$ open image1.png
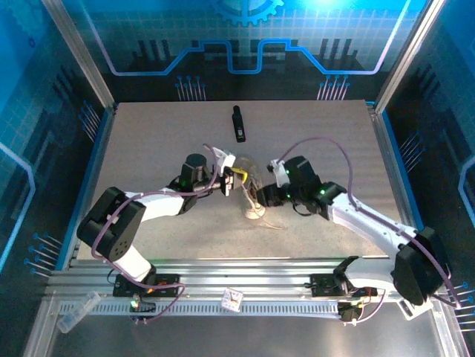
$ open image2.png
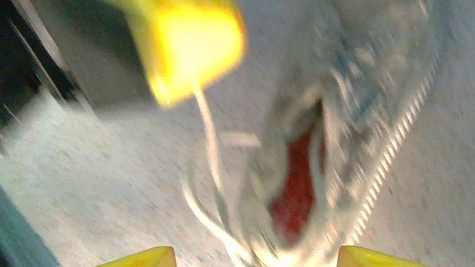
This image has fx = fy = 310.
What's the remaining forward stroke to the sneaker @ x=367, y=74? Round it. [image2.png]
0.11 metres
